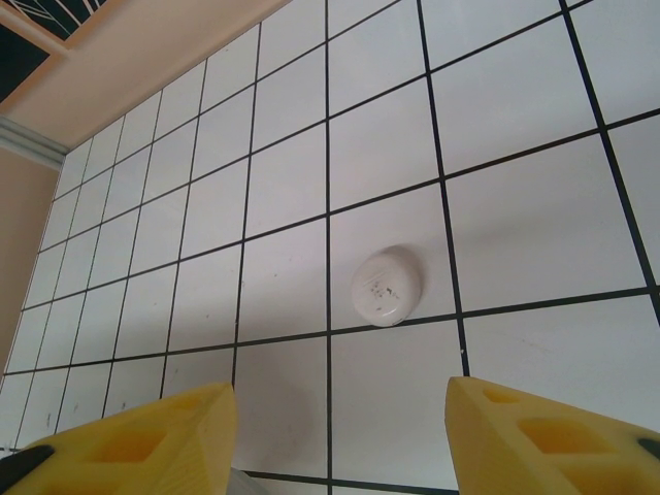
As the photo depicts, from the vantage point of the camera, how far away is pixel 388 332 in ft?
0.921

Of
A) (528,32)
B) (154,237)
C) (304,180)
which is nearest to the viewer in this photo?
(528,32)

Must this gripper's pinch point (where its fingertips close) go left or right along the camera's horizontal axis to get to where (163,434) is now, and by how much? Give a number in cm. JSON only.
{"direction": "left", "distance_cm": 3.0}

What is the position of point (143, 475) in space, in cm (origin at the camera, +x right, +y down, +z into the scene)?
(-2.6, 3.1, 5.6)

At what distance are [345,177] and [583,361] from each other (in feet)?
0.710

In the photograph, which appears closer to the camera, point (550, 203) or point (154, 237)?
point (550, 203)

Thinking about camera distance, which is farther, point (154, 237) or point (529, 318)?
point (154, 237)

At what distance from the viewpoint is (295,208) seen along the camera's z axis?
1.213ft

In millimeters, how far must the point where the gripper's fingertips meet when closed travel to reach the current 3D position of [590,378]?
179

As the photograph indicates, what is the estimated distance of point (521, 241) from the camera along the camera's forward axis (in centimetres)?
24.9

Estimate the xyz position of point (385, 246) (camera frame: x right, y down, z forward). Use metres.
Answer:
(0.041, -0.004, 0.304)

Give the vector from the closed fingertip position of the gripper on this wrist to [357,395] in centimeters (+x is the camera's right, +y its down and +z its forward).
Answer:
(1.7, 6.4, 18.6)

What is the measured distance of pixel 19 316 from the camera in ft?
2.165

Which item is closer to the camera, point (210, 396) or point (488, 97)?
point (210, 396)

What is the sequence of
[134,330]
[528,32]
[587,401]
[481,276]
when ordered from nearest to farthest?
[587,401] < [481,276] < [528,32] < [134,330]

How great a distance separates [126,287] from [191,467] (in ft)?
1.587

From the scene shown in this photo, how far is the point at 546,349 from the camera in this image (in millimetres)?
224

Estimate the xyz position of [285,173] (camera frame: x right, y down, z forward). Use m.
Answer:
(-0.043, -0.075, 0.393)

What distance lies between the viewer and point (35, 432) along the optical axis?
0.512 m

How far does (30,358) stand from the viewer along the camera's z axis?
588 mm

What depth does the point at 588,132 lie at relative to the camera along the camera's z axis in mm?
246

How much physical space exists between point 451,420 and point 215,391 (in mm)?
52

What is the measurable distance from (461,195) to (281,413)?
8.23 inches

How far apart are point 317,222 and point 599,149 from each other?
207mm

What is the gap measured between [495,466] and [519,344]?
186 mm

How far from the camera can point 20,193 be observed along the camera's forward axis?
755mm

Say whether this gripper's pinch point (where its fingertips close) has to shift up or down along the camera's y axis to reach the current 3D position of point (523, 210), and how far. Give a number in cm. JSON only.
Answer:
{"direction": "up", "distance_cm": 6.0}
